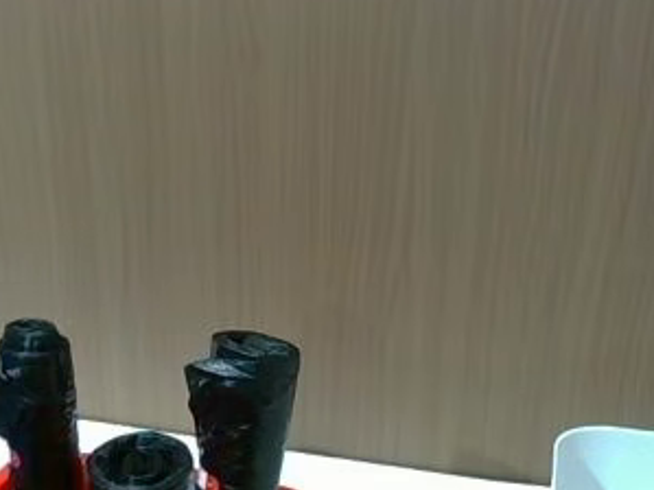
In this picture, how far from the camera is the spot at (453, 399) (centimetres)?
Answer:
approx. 62.4 cm
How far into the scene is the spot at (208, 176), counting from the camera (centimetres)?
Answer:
approx. 61.0 cm
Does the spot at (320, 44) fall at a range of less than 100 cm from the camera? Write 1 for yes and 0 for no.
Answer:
1
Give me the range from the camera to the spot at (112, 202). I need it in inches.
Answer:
approx. 24.8 in
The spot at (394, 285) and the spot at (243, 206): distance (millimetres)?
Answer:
approx. 119 mm
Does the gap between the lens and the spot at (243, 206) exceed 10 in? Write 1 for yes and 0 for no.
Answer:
1
